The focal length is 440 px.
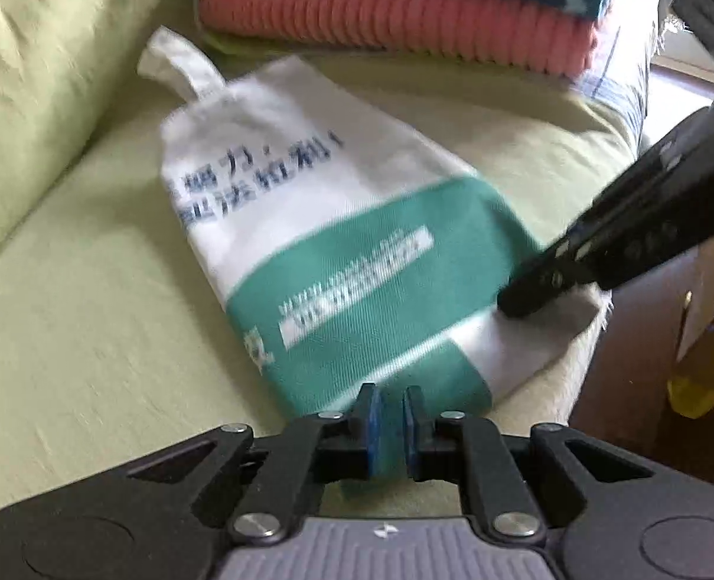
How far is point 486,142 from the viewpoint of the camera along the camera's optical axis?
0.320 m

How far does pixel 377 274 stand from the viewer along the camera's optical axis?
22.6 centimetres

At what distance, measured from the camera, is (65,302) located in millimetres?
289

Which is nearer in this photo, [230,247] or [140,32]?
[230,247]

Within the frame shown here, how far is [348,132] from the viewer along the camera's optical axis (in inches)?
12.33

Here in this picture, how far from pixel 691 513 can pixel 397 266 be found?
18.8 cm

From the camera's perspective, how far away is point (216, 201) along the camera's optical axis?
0.966 feet

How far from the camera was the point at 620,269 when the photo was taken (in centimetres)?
13.6

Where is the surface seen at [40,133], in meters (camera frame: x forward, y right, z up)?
(0.408, -0.386, 0.187)

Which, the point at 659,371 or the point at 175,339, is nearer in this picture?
the point at 175,339

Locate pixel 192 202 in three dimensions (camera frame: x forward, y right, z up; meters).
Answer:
(0.297, -0.118, 0.062)

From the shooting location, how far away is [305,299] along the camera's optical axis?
8.67 inches

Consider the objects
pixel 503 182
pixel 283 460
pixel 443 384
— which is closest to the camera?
pixel 283 460

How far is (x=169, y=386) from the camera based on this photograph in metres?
0.223

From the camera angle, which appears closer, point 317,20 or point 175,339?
point 175,339

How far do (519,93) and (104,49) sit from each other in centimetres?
49.4

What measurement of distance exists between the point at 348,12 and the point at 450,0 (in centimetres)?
11.5

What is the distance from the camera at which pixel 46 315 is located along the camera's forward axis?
0.943 ft

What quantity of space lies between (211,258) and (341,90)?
182 mm

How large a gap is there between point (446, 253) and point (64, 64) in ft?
1.663

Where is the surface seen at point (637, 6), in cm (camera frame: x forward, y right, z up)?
(47.8, 42.6, 44.6)

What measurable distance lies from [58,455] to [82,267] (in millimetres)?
161

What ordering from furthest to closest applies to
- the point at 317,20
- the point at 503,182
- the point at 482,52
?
the point at 317,20, the point at 482,52, the point at 503,182
